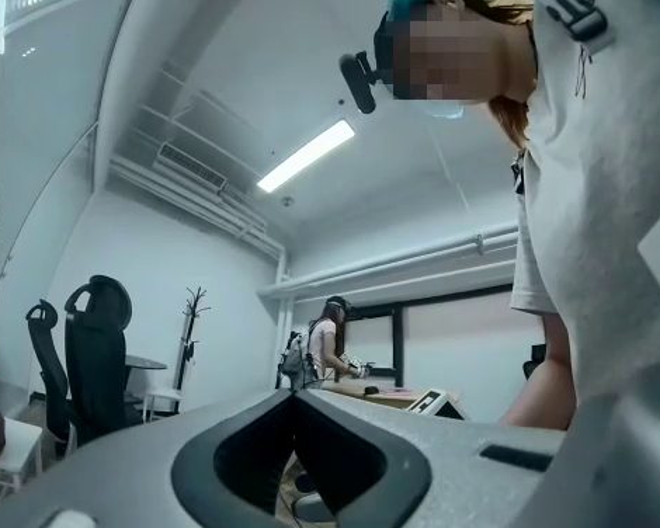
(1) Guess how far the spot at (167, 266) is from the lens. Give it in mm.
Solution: About 2260 millimetres.
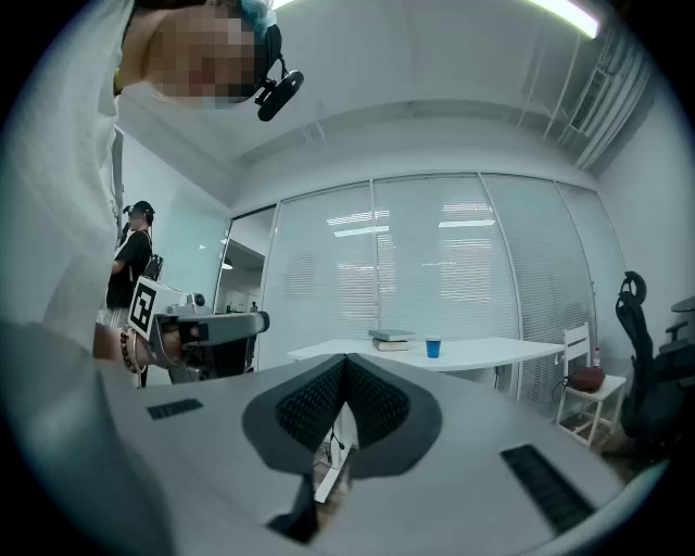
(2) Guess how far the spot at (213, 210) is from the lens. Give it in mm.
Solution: About 1792 millimetres.
